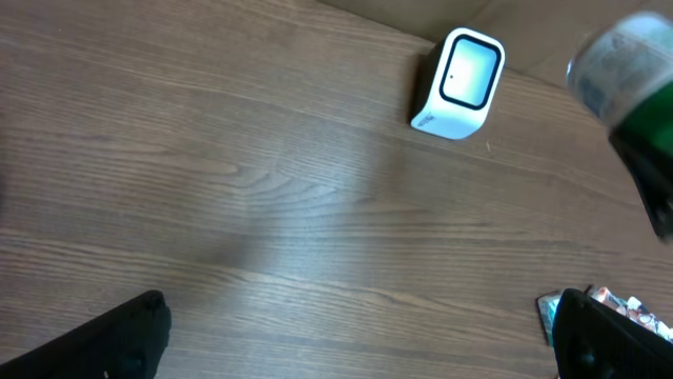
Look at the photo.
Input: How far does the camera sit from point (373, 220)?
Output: ~47 centimeters.
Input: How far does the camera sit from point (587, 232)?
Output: ~57 centimeters.
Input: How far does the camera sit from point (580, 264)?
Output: ~56 centimeters.
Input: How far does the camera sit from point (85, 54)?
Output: ~40 centimeters.
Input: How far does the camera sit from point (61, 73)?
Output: ~39 centimeters.
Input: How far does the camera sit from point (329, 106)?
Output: ~47 centimeters.
